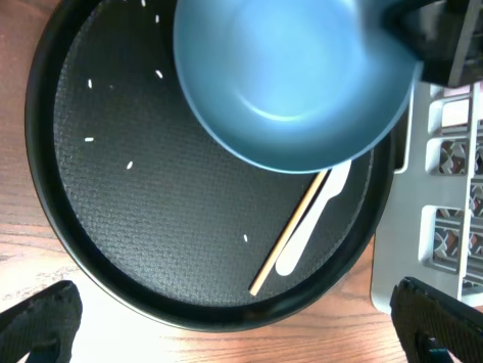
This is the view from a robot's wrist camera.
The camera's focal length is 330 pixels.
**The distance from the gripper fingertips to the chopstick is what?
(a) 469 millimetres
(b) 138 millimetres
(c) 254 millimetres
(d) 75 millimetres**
c

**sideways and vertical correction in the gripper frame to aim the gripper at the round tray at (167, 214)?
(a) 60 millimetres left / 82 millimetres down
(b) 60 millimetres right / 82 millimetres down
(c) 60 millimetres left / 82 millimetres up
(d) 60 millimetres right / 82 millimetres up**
a

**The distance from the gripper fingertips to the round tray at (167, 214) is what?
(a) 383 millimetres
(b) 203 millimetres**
b

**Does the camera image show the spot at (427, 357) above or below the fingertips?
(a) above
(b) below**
b

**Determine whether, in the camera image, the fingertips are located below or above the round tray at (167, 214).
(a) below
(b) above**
a

